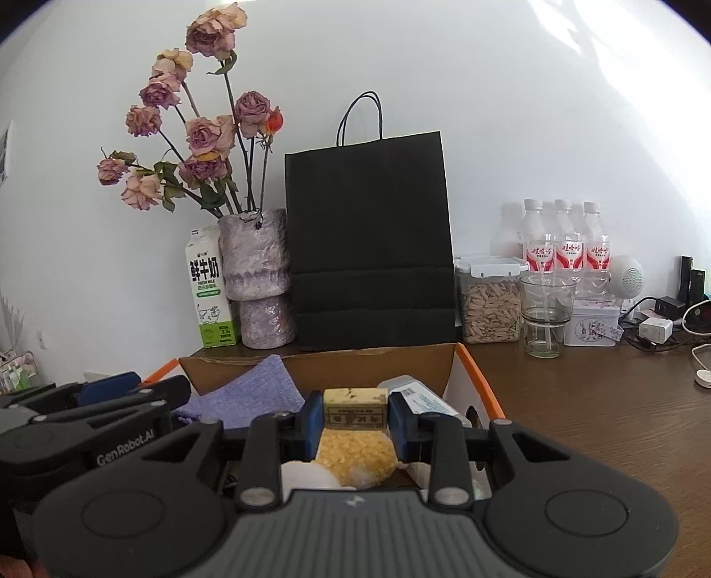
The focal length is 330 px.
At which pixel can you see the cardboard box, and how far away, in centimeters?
(364, 353), 33.7 centimeters

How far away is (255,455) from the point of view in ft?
0.232

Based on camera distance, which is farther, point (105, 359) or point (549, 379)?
point (105, 359)

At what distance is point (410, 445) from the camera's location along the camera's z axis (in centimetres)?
9.2

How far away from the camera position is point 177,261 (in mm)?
696

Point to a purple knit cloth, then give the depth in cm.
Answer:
[257,391], 32.7 cm

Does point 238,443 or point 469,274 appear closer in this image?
point 238,443

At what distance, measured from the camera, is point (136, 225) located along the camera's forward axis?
2.280 feet

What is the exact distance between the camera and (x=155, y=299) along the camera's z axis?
2.443ft

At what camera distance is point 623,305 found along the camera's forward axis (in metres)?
0.469

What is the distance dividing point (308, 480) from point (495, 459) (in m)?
0.128

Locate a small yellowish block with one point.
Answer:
(354, 408)

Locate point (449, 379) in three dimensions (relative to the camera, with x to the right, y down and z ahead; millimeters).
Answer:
(98, 61, 333)

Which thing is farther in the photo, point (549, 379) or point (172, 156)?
point (172, 156)

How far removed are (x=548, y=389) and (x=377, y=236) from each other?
32.2 centimetres

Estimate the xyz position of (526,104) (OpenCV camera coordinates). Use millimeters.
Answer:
(315, -400, 452)

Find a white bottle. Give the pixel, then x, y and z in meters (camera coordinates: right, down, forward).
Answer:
(417, 395), at (0.047, 0.057, 0.247)

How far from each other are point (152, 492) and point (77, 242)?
1.158m

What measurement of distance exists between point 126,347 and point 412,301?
856 mm

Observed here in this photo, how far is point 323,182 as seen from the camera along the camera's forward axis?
484mm

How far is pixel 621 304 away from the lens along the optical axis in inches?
18.55
